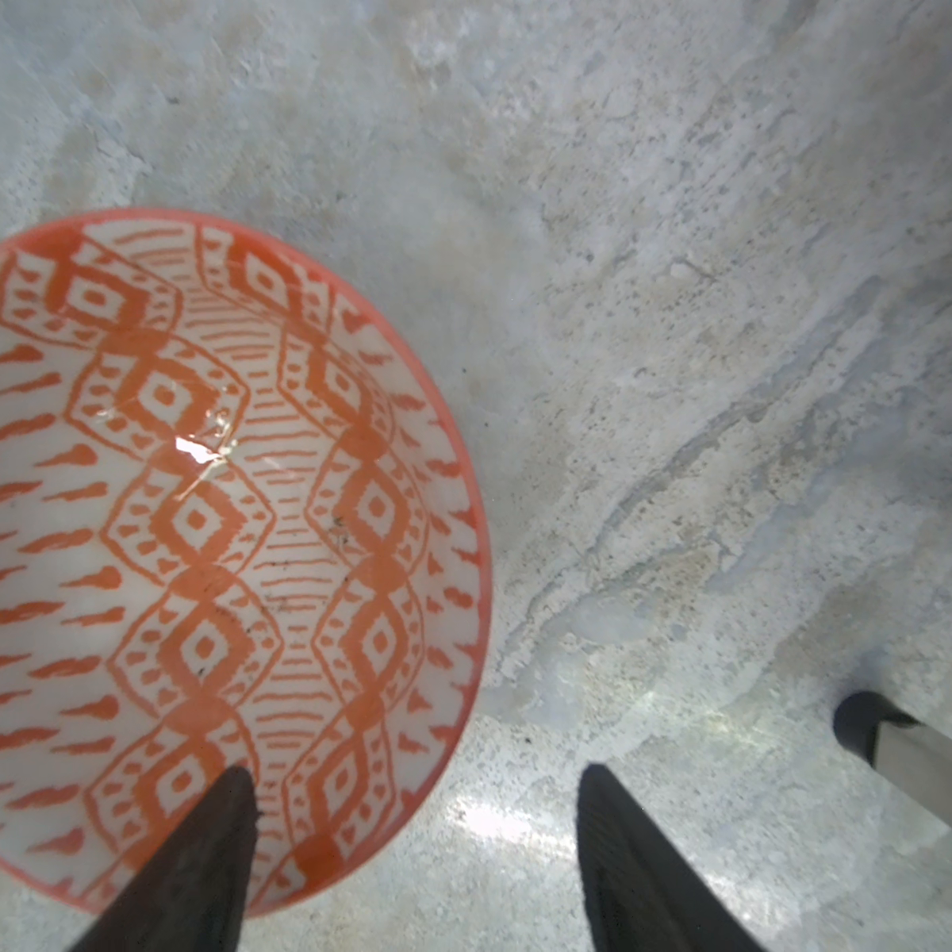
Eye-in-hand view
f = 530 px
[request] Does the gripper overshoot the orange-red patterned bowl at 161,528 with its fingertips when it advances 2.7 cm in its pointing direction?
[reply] Nope
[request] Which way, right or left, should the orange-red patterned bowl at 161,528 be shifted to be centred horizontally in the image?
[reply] Right
